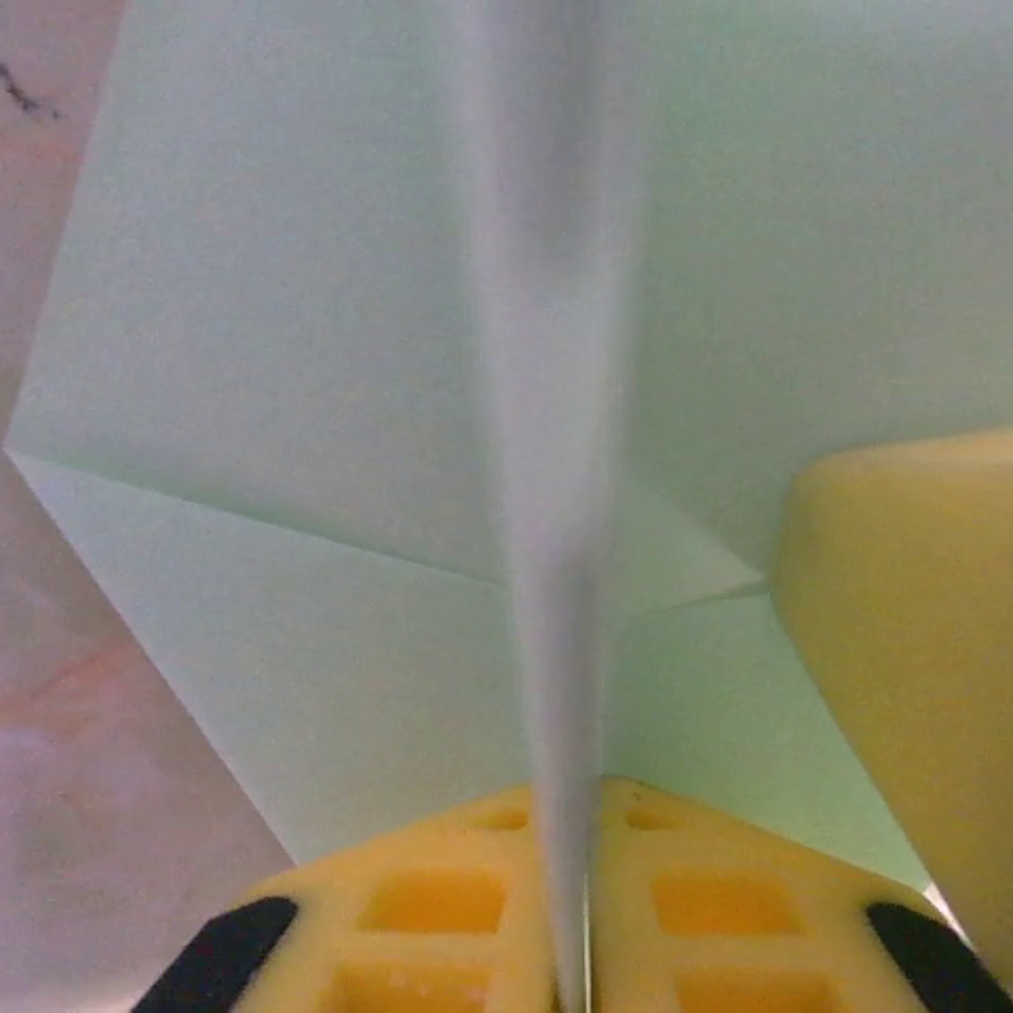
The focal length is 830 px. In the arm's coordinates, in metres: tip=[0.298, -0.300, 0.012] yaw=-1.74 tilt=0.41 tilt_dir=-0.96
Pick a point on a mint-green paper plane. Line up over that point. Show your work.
Mint-green paper plane: pixel (273, 380)
Going straight down, the gripper lands at: (577, 765)
Gap right in the picture ≈ -0.030 m
Gap up in the picture ≈ 0.045 m
Picture right, in the arm's axes = (cos(yaw), sin(yaw)) = (cos(-1.74), sin(-1.74)) = (-0.168, -0.986)
Picture up, in the arm's axes = (-sin(yaw), cos(yaw)) = (0.986, -0.168)
Move = gap right * picture right + gap up * picture up = -0.030 * (-0.168, -0.986) + 0.045 * (0.986, -0.168) = (0.049, 0.022) m
New position = tip + move = (0.298, -0.300) + (0.049, 0.022) = (0.347, -0.278) m
Distance to move = sqrt(0.049^2 + 0.022^2) = 0.054 m
Lined up before moving (within 0.02 m)? 0.054 >= 0.02, so no
